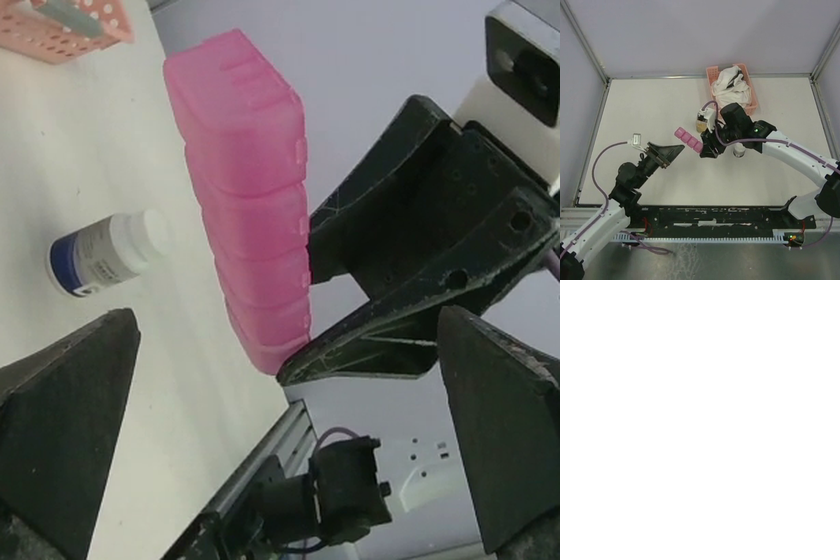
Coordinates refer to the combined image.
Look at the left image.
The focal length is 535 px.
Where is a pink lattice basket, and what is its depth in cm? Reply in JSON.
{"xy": [53, 26], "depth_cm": 43.8}
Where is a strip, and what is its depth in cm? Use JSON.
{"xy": [245, 197], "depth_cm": 14.1}
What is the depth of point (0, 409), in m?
0.082
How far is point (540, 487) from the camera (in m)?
0.088
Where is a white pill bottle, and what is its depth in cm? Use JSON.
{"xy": [108, 253], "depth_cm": 38.8}
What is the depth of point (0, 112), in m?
0.414
